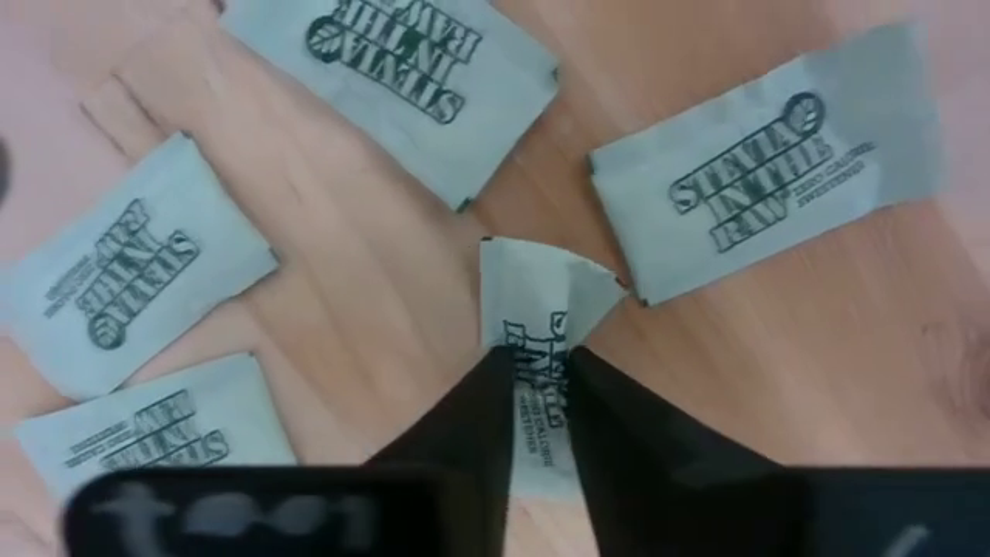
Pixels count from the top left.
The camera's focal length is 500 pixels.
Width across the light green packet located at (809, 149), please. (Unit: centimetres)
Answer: 3.3 centimetres
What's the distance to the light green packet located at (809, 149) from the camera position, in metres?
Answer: 0.097 metres
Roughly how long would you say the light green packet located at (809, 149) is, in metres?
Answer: 0.066 metres
